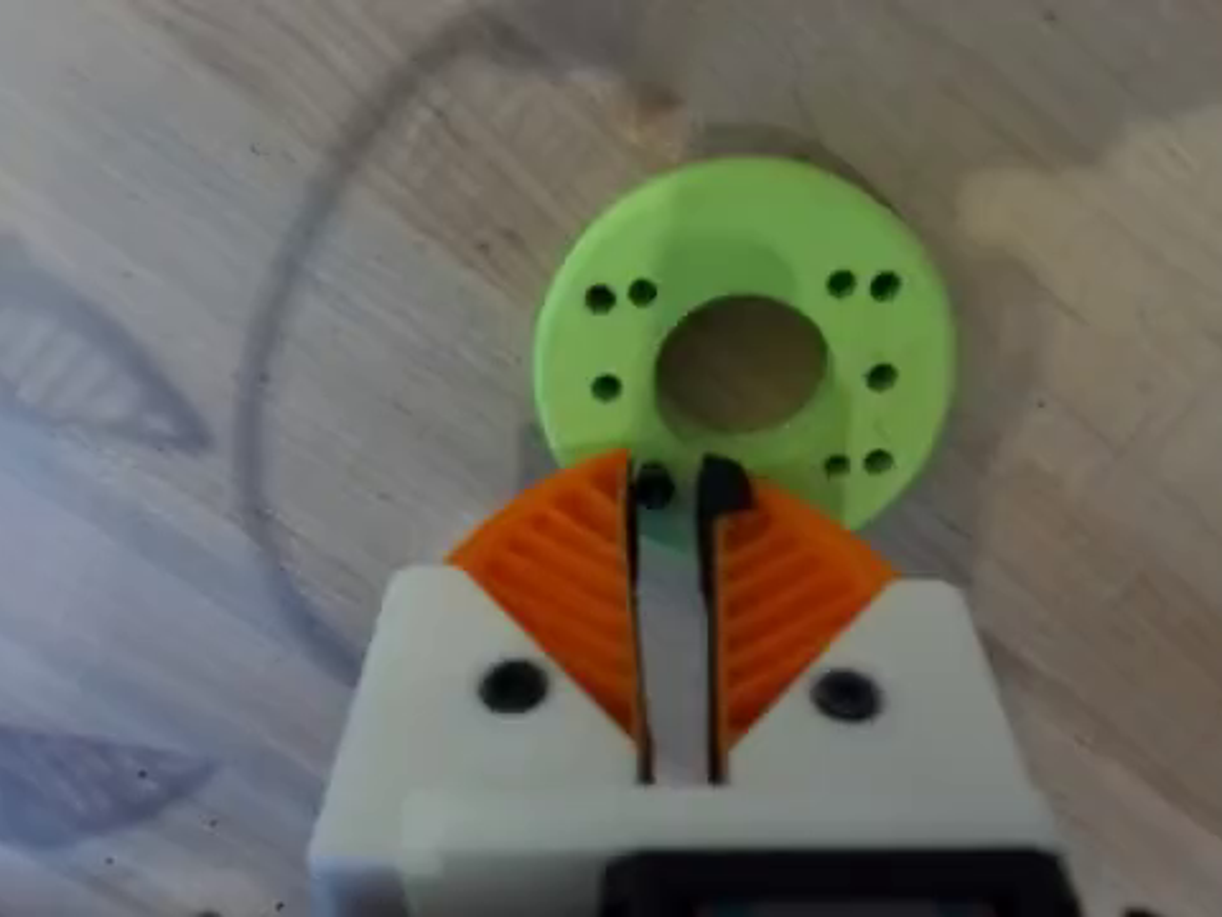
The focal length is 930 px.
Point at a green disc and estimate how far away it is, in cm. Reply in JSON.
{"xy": [739, 227], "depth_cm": 18.5}
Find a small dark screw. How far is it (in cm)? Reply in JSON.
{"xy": [512, 689], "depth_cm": 14.0}
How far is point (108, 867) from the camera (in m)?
0.28
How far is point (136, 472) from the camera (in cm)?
22.8
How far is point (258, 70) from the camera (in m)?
0.19
